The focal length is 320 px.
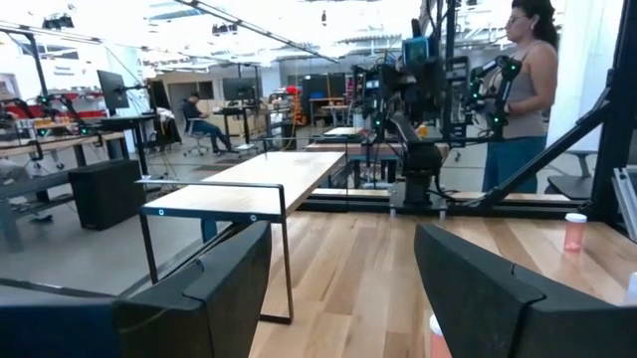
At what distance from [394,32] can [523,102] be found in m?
2.49

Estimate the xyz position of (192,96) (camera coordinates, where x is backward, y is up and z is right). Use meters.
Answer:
(-4.071, 1.079, -1.625)

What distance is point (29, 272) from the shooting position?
2.23 m

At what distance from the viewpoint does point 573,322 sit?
0.05m

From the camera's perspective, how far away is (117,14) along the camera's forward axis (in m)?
3.85

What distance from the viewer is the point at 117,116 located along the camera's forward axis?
347.9 centimetres

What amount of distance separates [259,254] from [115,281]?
246.3cm

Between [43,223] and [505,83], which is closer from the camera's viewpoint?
[505,83]

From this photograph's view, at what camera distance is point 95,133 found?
3.27 metres

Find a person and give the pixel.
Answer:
(526, 71)

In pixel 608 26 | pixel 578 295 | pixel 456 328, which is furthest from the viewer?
pixel 608 26

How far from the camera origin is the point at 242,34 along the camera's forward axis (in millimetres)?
4053

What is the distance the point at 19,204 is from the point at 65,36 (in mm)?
1916

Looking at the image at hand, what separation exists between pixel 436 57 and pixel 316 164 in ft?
0.93

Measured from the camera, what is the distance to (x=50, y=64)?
139.35 inches

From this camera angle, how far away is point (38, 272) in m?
2.22

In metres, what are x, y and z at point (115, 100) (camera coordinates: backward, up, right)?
(-3.434, 0.872, -2.202)

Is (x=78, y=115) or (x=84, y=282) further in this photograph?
(x=78, y=115)
